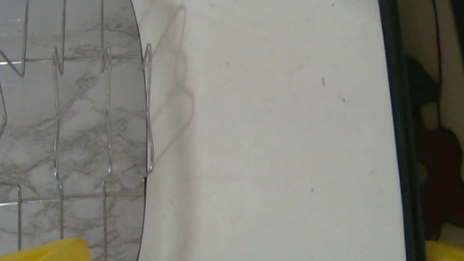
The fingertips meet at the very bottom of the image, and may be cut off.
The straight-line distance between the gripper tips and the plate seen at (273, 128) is 6cm.
